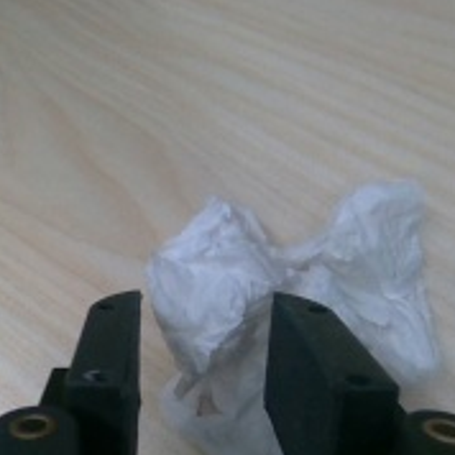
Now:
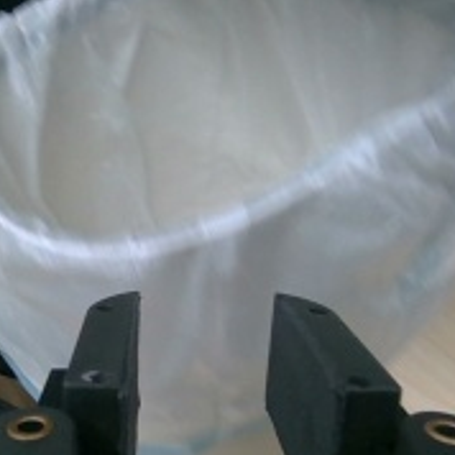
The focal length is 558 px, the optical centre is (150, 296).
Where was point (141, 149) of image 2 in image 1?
out of view
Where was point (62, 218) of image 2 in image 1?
out of view
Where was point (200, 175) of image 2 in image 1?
out of view
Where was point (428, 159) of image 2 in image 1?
out of view
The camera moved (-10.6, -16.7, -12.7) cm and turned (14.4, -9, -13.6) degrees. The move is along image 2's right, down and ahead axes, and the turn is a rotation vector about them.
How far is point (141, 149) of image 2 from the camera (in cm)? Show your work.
In image 1: out of view, so can't triangulate
Depth by eye ≈ 33.6 cm
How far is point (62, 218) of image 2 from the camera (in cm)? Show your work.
In image 1: out of view, so can't triangulate
Depth by eye ≈ 29.8 cm
